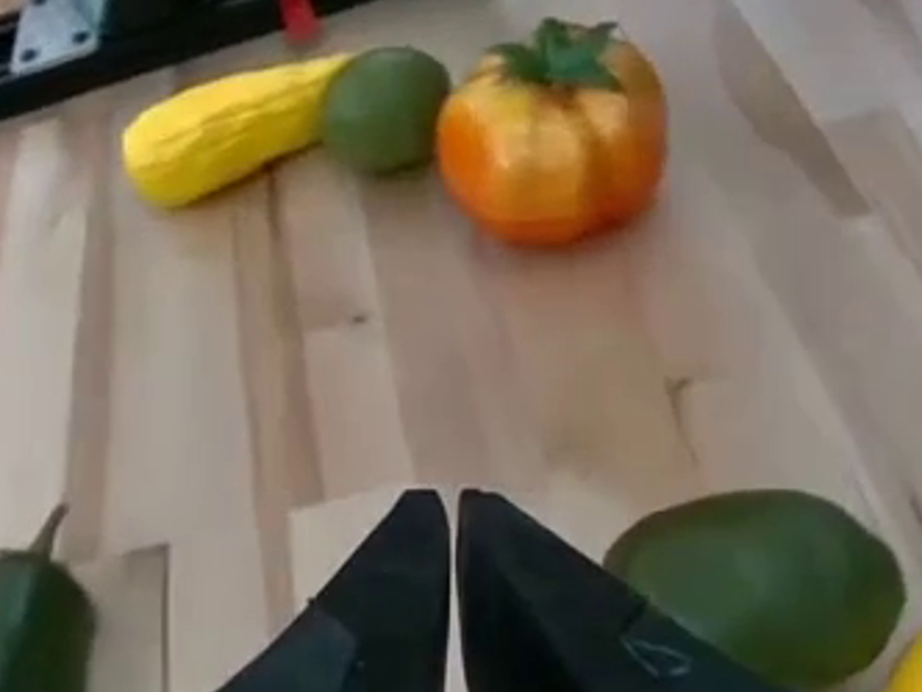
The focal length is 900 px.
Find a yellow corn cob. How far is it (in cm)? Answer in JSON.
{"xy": [240, 120], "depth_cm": 38.6}
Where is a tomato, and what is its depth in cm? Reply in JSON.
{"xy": [556, 120], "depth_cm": 30.0}
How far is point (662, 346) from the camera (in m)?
0.305
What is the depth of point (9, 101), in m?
0.484
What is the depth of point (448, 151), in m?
0.324
